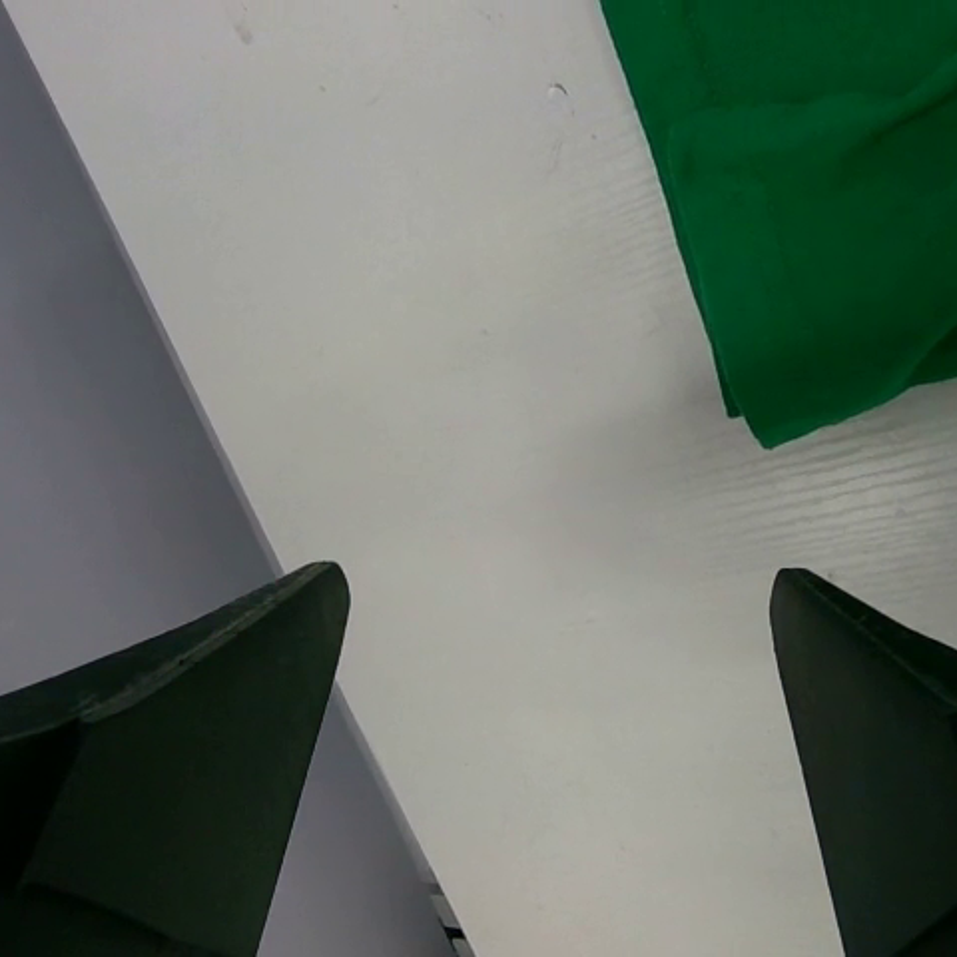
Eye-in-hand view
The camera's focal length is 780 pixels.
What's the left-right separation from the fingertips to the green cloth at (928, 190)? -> 8.0 centimeters to the right
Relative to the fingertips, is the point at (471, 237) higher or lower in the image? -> higher
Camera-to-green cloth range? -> ~16.9 centimeters
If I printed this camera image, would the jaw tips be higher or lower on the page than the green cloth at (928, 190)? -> lower
